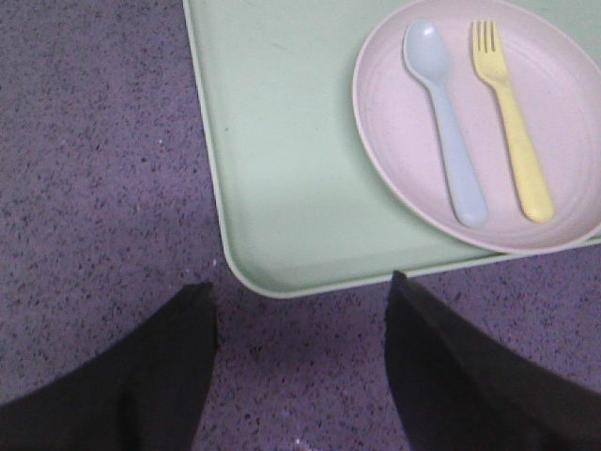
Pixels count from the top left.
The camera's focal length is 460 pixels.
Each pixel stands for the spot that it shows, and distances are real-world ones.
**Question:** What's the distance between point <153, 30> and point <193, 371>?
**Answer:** 281 mm

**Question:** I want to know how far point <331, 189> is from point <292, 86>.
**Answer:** 80 mm

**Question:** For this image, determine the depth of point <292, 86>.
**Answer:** 322 mm

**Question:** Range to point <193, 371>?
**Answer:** 99 mm

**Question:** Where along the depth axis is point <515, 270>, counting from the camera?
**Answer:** 304 mm

